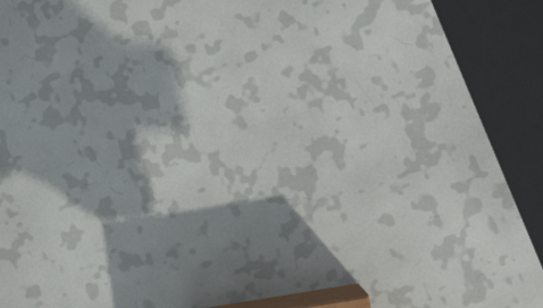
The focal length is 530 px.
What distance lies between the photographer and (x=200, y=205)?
20.1 centimetres

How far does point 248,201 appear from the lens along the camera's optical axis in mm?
200

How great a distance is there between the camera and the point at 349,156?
0.200 meters

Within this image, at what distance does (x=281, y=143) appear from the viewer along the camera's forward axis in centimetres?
20.2

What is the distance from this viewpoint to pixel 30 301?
0.200m

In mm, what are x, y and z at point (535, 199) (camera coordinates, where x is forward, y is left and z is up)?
(194, -99, -17)

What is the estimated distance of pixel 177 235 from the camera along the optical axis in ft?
0.655

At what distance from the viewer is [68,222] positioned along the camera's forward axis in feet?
0.665

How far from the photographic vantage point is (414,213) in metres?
0.195

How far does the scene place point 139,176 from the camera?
0.203 meters

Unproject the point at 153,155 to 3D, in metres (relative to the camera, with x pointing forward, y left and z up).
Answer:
(0.204, 0.045, -0.001)
